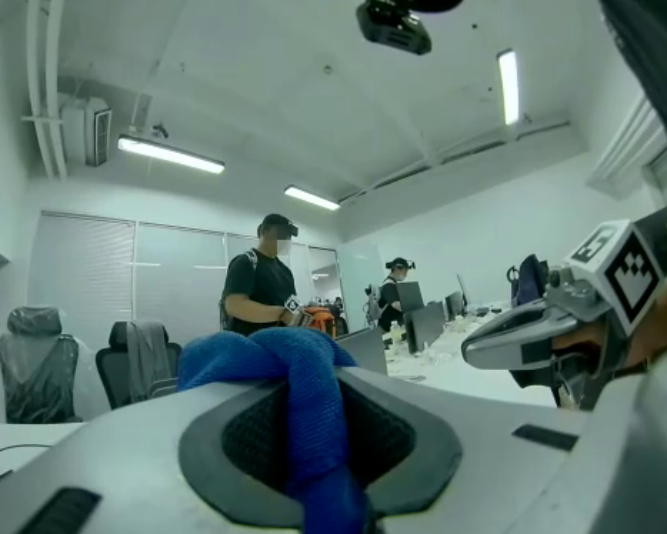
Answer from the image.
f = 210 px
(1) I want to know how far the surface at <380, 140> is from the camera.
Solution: Around 10.2 feet
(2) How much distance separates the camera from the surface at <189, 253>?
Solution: Around 7.6 feet
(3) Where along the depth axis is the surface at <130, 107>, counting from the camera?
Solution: Around 4.8 feet
